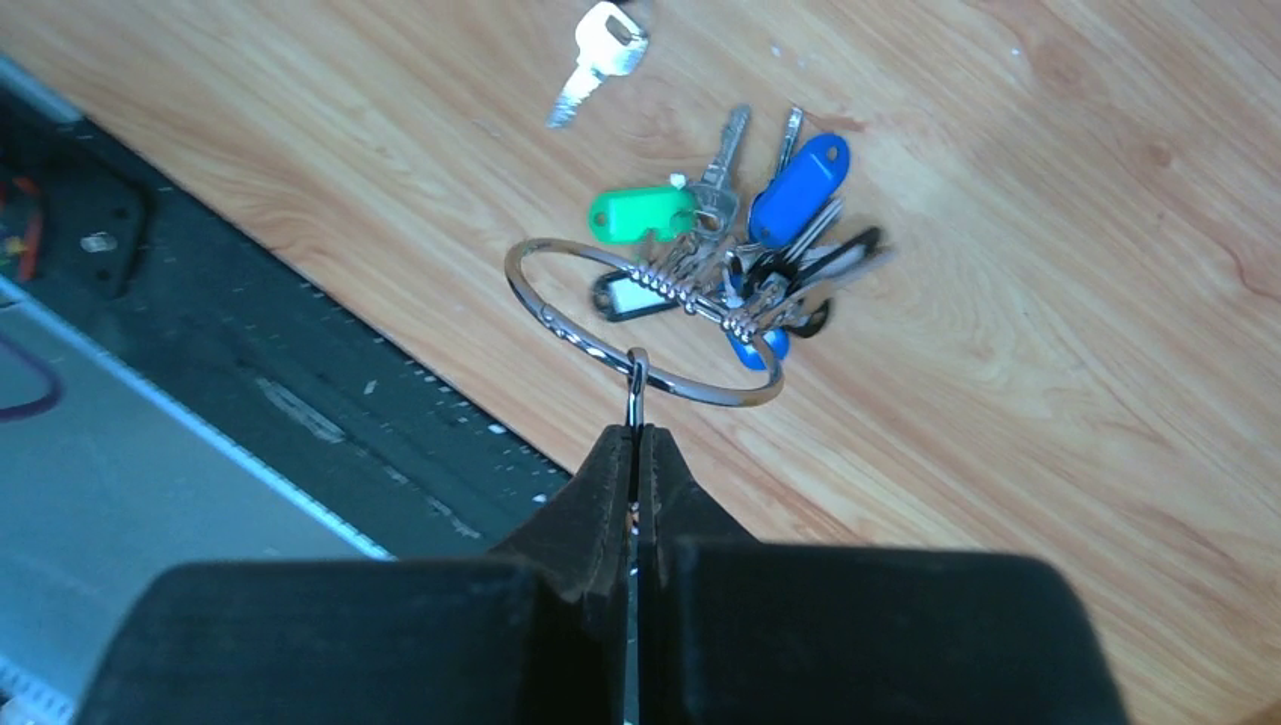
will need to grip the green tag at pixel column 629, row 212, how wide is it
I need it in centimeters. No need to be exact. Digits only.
2
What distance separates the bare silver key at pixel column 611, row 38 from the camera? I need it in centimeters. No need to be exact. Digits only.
25
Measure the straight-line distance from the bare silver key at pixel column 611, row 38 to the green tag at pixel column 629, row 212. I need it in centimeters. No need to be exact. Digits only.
7
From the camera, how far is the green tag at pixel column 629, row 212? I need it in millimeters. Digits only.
263
